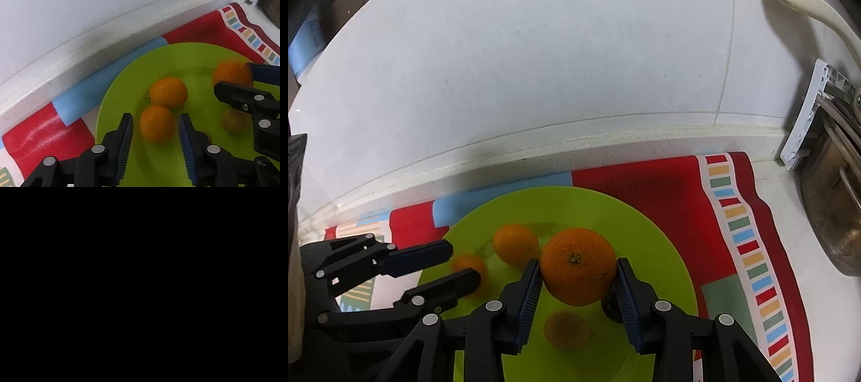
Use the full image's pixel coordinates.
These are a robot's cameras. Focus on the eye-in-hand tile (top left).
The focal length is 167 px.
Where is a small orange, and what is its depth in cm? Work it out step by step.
Position in the image: (157, 122)
Endpoints: (157, 104), (157, 143)
Size in the image = 143 − 104 = 39 px
Real size ≈ 3.4 cm
Distance = focal length × real size ÷ size in the image = 167 × 3.4 ÷ 39 = 14.6 cm
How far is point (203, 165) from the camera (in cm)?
7.1
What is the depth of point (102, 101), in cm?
17.3
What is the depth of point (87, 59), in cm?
16.2
